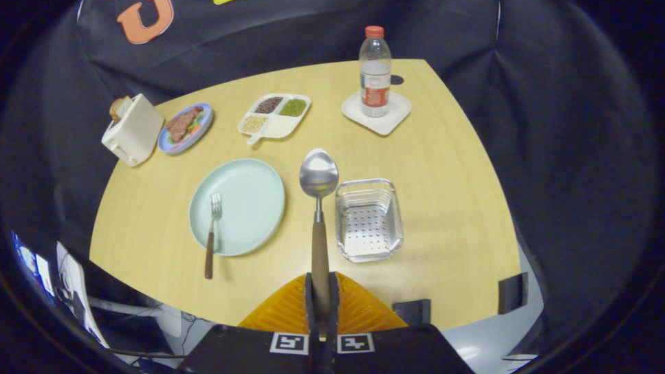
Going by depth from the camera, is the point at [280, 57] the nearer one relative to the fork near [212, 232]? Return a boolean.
False
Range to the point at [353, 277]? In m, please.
0.304 meters
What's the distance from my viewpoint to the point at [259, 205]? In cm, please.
38.2 centimeters
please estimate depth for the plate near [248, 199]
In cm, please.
39.1 centimeters
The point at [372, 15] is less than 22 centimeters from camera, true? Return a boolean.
False
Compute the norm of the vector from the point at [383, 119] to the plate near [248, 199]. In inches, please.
13.2 inches
